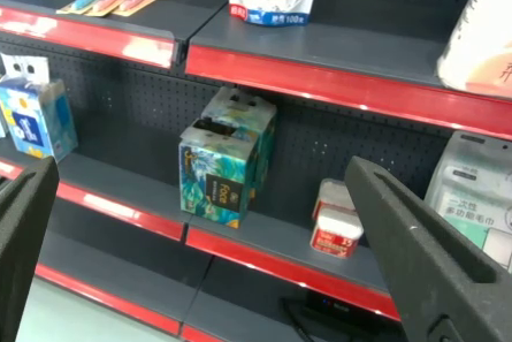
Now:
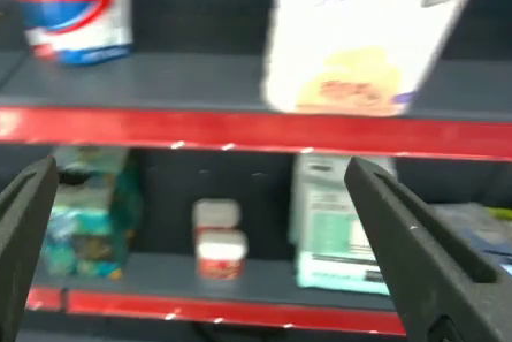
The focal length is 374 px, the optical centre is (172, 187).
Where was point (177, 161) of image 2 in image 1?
[311, 141]
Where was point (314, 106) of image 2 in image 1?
[487, 87]
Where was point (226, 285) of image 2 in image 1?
[334, 260]
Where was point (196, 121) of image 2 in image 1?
[364, 84]
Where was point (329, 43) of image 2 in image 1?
out of view
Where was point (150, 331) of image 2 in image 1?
[240, 295]
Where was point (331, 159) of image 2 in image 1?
[476, 167]
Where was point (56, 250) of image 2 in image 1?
[193, 187]
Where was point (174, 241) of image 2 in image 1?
[291, 211]
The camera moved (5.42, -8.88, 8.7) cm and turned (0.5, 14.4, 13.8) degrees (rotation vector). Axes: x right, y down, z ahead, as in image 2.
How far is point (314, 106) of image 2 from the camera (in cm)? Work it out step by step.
In image 1: (487, 87)
Lens distortion: too large to triangulate
Depth by eye ≈ 38.6 cm
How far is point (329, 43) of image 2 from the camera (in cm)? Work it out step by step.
In image 1: out of view, so can't triangulate
Depth by eye ≈ 33.9 cm
